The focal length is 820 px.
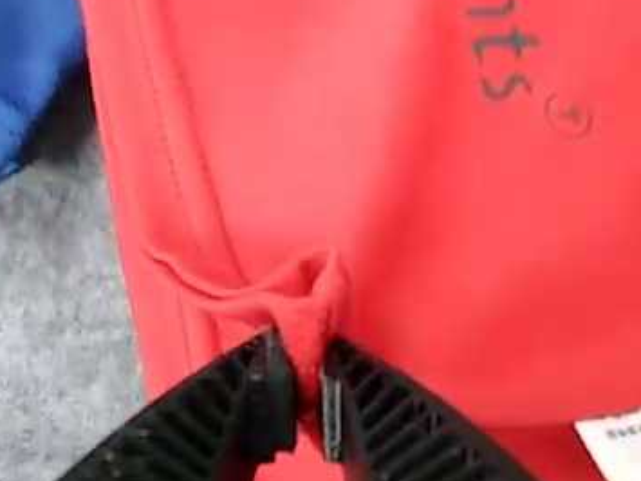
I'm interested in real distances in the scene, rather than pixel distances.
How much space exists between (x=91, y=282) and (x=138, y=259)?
0.016m

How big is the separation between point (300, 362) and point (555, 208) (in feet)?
0.212

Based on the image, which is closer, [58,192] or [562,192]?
[562,192]

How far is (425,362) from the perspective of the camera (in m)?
0.161

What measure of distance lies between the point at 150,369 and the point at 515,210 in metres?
0.086

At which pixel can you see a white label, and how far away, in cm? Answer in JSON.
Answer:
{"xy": [636, 458], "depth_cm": 17.1}

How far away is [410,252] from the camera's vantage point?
166 mm

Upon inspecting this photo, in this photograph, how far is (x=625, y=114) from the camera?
0.546ft

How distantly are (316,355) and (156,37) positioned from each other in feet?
0.249

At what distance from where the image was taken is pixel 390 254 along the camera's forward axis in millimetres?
165

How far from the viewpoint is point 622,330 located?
0.169 m

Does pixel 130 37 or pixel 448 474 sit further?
pixel 130 37

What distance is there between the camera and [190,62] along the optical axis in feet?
0.552

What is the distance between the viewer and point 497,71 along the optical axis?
16.7cm

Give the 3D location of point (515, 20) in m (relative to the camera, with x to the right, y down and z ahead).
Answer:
(0.040, -0.045, 0.168)

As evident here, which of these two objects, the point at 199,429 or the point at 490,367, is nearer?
the point at 199,429

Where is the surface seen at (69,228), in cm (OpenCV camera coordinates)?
(-5.8, -0.3, 19.1)

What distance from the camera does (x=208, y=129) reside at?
0.167 metres
